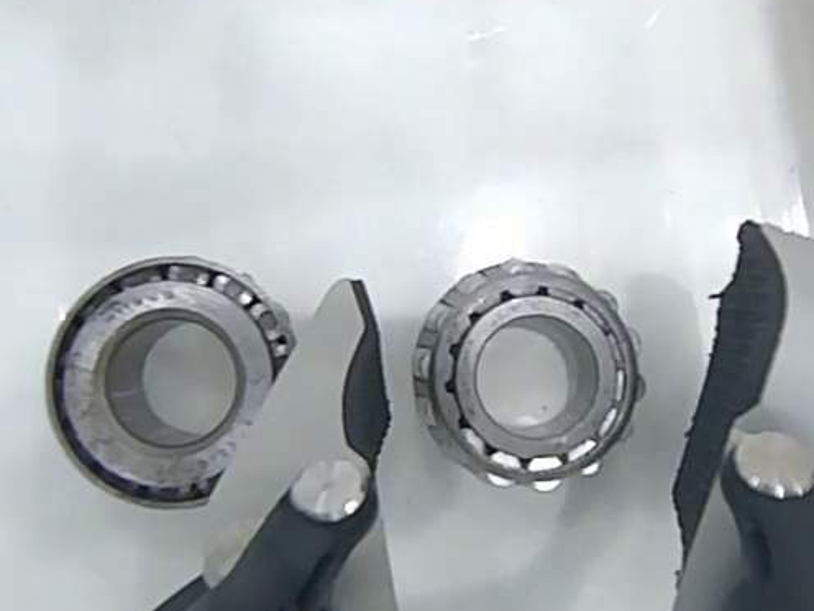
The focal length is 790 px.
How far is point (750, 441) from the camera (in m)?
0.087
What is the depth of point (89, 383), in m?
0.117
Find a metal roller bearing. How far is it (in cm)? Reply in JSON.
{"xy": [125, 444], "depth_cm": 11.7}
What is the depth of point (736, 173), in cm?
14.4
